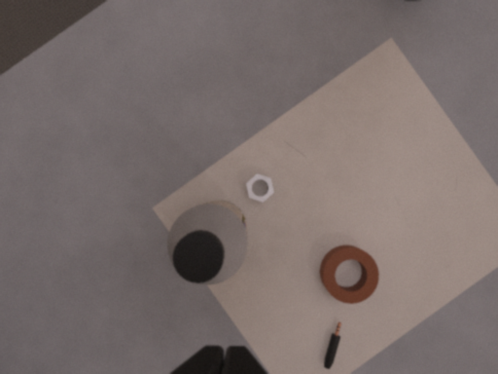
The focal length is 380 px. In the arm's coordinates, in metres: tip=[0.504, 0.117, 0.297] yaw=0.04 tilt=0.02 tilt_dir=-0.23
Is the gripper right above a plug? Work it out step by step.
Plug: at (332, 348)
Going straight down, the gripper lands at: (239, 247)
Error right in the picture: about 0.095 m
Error up in the picture: about -0.101 m
Picture right, in the arm's axes = (cos(yaw), sin(yaw)) = (cos(0.04), sin(0.04)) = (0.999, 0.040)
Picture up, in the arm's axes = (-sin(yaw), cos(yaw)) = (-0.040, 0.999)
Move = error right * picture right + error up * picture up = 0.095 * (0.999, 0.040) + (-0.101) * (-0.040, 0.999) = (0.099, -0.097) m
New position = tip + move = (0.504, 0.117) + (0.099, -0.097) = (0.603, 0.020) m
Distance to move = sqrt(0.099^2 + (-0.097)^2) = 0.139 m
Lined up (within 0.02 m)? 0.139 >= 0.02, so no
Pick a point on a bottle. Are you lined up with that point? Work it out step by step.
Bottle: at (205, 246)
Going straight down, the gripper lands at: (239, 247)
Error right in the picture: about -0.016 m
Error up in the picture: about 0.027 m
Picture right, in the arm's axes = (cos(yaw), sin(yaw)) = (cos(0.04), sin(0.04)) = (0.999, 0.040)
Picture up, in the arm's axes = (-sin(yaw), cos(yaw)) = (-0.040, 0.999)
Move = error right * picture right + error up * picture up = -0.016 * (0.999, 0.040) + 0.027 * (-0.040, 0.999) = (-0.017, 0.026) m
New position = tip + move = (0.504, 0.117) + (-0.017, 0.026) = (0.487, 0.143) m
Distance to move = sqrt((-0.017)^2 + 0.026^2) = 0.031 m
Lined up (within 0.02 m)? 0.031 >= 0.02, so no
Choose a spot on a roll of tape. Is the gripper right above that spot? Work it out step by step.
Roll of tape: at (365, 279)
Going straight down, the gripper lands at: (239, 247)
Error right in the picture: about 0.128 m
Error up in the picture: about -0.029 m
Picture right, in the arm's axes = (cos(yaw), sin(yaw)) = (cos(0.04), sin(0.04)) = (0.999, 0.040)
Picture up, in the arm's axes = (-sin(yaw), cos(yaw)) = (-0.040, 0.999)
Move = error right * picture right + error up * picture up = 0.128 * (0.999, 0.040) + (-0.029) * (-0.040, 0.999) = (0.129, -0.024) m
New position = tip + move = (0.504, 0.117) + (0.129, -0.024) = (0.633, 0.093) m
Distance to move = sqrt(0.129^2 + (-0.024)^2) = 0.131 m
Lined up (within 0.02 m)? 0.131 >= 0.02, so no
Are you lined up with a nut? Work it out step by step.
Nut: at (266, 181)
Going straight down, the gripper lands at: (239, 247)
Error right in the picture: about 0.029 m
Error up in the picture: about 0.068 m
Picture right, in the arm's axes = (cos(yaw), sin(yaw)) = (cos(0.04), sin(0.04)) = (0.999, 0.040)
Picture up, in the arm's axes = (-sin(yaw), cos(yaw)) = (-0.040, 0.999)
Move = error right * picture right + error up * picture up = 0.029 * (0.999, 0.040) + 0.068 * (-0.040, 0.999) = (0.026, 0.069) m
New position = tip + move = (0.504, 0.117) + (0.026, 0.069) = (0.530, 0.186) m
Distance to move = sqrt(0.026^2 + 0.069^2) = 0.074 m
Lined up (within 0.02 m)? 0.074 >= 0.02, so no
